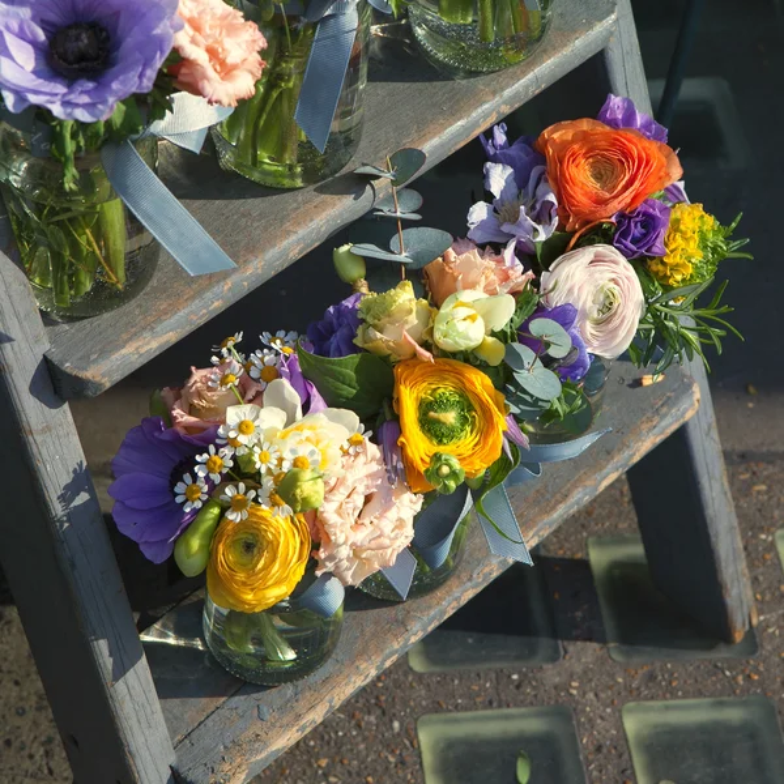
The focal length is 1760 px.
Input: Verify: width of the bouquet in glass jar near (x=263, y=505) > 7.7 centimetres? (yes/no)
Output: Yes.
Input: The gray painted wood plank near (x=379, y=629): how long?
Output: 33.8 centimetres.
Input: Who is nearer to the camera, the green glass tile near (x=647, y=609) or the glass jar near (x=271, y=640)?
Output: The glass jar.
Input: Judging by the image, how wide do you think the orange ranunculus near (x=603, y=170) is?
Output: 6.9 centimetres.
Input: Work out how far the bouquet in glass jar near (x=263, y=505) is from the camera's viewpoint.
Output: 80.1 centimetres.
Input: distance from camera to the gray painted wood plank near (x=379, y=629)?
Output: 95.1 centimetres.
